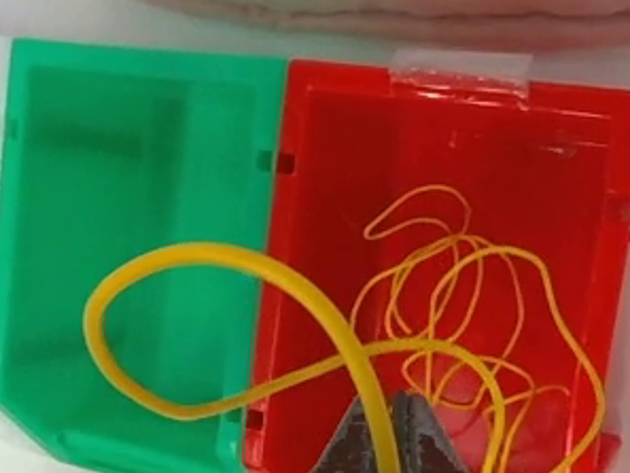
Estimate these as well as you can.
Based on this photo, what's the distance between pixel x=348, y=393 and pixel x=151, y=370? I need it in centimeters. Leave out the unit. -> 11.6
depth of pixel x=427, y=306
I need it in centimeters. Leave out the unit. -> 36.0
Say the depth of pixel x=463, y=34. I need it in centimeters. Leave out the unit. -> 35.8
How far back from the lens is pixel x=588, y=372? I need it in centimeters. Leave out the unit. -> 26.9
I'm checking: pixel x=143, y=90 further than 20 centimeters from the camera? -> yes
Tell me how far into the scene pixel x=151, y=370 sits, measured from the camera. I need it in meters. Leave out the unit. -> 0.432
